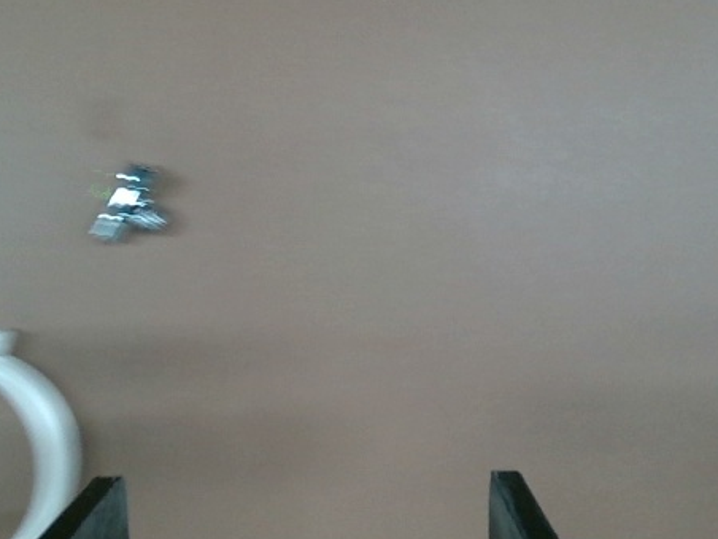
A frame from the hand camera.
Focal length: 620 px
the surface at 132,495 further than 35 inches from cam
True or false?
False

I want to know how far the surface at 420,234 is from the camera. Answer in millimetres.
About 447 millimetres from the camera.

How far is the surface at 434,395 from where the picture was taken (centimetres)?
Somewhere near 45.3 centimetres.

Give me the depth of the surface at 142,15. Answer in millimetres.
It's about 424 millimetres away.

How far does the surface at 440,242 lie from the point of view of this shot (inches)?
That's 17.6 inches.

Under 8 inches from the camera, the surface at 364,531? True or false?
False

